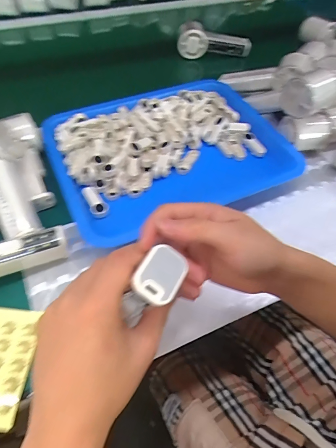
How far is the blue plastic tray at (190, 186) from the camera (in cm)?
46.1
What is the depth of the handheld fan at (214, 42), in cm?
64.3
